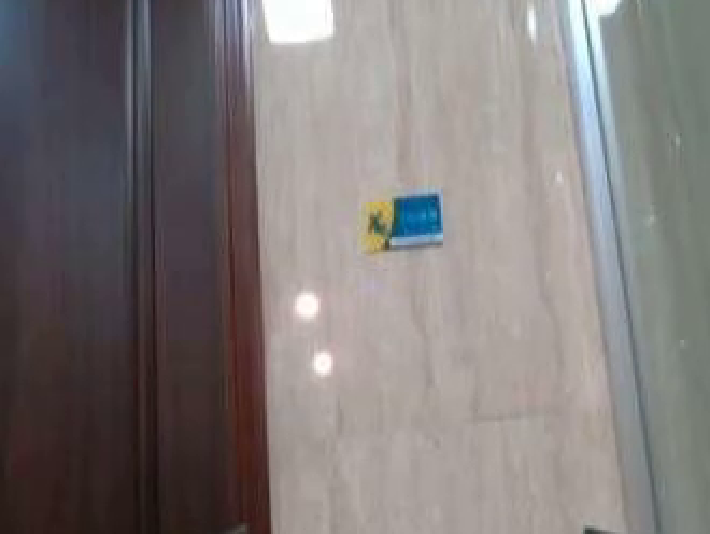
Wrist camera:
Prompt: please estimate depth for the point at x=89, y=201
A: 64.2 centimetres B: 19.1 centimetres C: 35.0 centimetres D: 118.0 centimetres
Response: D

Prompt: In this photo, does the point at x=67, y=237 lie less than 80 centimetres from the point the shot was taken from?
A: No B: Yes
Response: A

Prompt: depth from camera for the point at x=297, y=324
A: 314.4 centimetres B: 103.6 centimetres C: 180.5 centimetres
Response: B

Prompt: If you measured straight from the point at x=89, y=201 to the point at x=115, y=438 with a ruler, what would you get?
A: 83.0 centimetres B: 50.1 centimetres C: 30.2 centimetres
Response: C

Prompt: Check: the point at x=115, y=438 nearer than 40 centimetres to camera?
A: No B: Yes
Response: A

